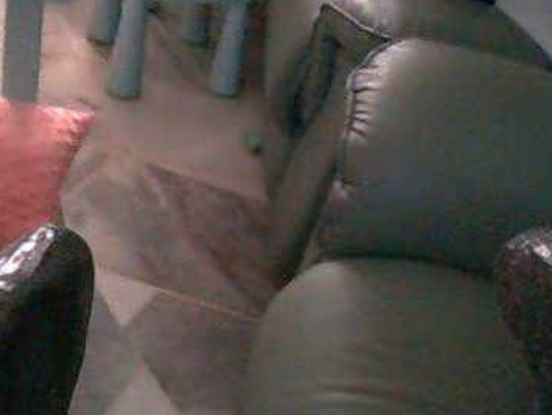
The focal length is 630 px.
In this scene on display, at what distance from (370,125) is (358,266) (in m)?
0.140

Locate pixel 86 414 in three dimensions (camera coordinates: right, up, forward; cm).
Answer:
(-28.0, -30.4, 91.9)

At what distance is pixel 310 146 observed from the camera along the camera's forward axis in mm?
1002

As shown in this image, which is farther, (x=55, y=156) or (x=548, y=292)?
(x=55, y=156)

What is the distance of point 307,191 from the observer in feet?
3.161

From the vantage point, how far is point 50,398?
83 millimetres

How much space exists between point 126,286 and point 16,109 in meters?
0.418

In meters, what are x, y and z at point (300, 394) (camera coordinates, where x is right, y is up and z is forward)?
(0.020, -0.158, 0.542)

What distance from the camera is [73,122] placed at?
2.664 feet

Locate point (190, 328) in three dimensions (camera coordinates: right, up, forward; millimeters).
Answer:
(-147, -206, 1076)

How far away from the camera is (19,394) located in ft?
0.232

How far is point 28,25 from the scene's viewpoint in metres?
0.832

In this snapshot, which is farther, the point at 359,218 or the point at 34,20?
the point at 34,20

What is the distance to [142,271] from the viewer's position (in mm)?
1137

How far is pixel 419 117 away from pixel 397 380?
0.841ft

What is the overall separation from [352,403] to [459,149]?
0.265 meters

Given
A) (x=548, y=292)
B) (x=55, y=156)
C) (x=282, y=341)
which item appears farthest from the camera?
(x=55, y=156)

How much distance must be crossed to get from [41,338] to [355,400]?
472 millimetres

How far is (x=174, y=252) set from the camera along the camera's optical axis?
1.192 m

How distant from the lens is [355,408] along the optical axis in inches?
20.17

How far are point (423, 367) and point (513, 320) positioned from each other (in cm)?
46.7

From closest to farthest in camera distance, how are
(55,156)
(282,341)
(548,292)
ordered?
1. (548,292)
2. (282,341)
3. (55,156)
